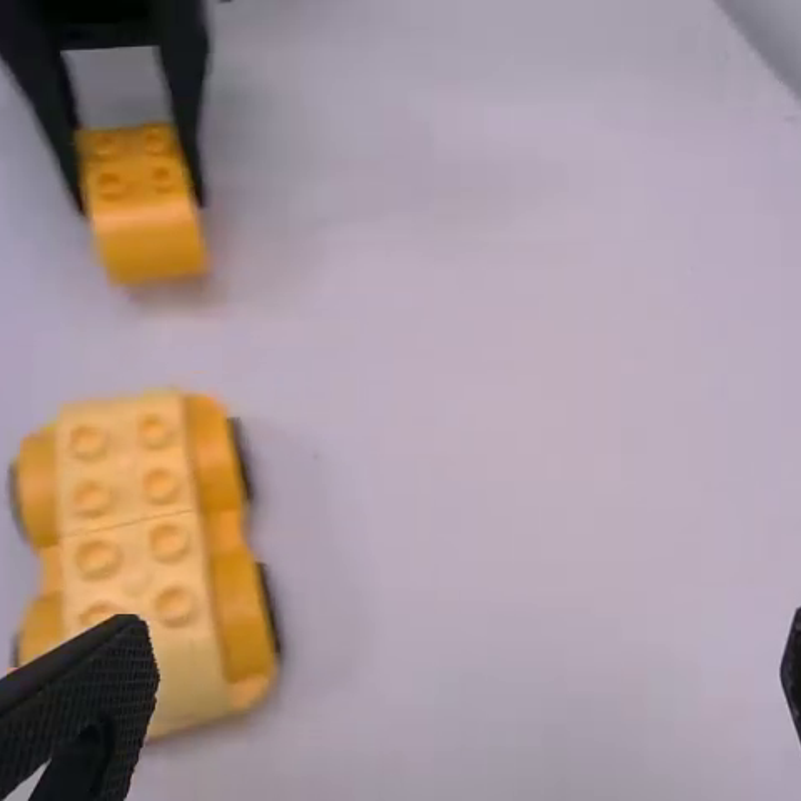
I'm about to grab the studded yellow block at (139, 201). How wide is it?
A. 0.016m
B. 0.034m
B. 0.034m

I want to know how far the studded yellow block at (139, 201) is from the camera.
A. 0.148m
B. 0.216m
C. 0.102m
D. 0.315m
B. 0.216m

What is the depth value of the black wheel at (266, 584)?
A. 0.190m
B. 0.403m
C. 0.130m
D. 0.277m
A. 0.190m

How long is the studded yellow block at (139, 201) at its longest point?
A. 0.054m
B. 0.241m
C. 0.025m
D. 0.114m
A. 0.054m

